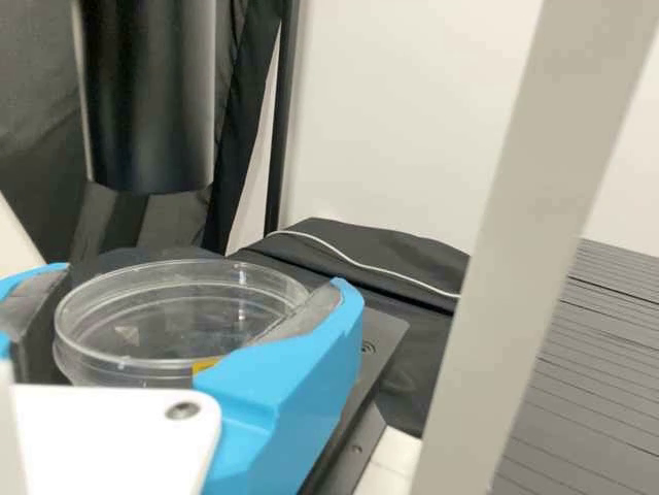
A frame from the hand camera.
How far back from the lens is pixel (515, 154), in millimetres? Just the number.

117

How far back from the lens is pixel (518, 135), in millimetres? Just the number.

115

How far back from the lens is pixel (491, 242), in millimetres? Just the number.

126

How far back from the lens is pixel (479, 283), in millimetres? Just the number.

132

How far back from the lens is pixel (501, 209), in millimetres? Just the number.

122

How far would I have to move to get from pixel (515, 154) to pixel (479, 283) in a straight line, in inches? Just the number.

1.4

